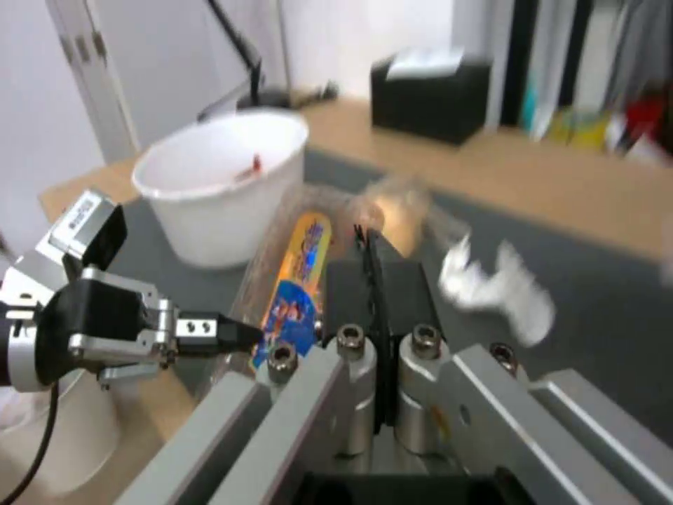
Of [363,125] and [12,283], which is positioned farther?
[363,125]

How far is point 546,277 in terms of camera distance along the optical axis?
1.194 ft

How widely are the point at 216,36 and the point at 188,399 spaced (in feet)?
3.767

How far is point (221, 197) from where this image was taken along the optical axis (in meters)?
0.385

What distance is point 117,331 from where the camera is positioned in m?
0.218

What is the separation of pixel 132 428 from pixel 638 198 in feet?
2.028

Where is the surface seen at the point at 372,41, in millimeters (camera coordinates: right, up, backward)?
(86, 400, -859)

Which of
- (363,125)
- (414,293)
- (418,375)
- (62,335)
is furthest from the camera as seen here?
(363,125)

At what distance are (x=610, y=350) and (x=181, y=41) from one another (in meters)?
1.259

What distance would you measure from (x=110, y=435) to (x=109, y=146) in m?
0.861

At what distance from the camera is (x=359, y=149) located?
0.655m

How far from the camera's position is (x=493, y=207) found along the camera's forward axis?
46.2cm

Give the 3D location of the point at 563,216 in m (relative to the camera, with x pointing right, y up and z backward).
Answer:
(0.287, 0.034, -0.433)

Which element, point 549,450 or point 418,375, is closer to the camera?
point 549,450

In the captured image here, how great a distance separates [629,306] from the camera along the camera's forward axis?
12.82 inches

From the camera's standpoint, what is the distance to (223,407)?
7.0cm

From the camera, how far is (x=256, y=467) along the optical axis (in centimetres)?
5.8

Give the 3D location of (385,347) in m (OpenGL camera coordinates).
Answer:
(0.013, -0.020, -0.096)

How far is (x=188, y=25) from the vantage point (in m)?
1.135

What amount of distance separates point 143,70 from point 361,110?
2.239ft

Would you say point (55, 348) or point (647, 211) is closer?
point (55, 348)

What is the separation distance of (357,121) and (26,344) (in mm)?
648

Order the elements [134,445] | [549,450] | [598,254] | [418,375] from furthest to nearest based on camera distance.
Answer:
1. [598,254]
2. [134,445]
3. [418,375]
4. [549,450]
